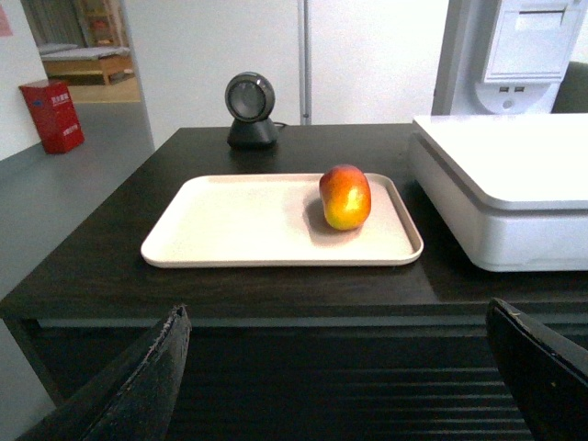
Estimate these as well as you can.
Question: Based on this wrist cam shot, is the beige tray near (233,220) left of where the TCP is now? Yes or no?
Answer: yes

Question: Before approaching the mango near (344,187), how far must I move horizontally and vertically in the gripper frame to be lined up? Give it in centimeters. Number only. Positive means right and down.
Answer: (+4.0, +10.4)

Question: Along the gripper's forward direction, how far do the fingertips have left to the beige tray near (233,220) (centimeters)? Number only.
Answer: 33.0

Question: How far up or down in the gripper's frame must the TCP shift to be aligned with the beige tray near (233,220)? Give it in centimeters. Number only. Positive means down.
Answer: +15.7

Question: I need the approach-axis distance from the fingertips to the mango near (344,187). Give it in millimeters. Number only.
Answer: 308

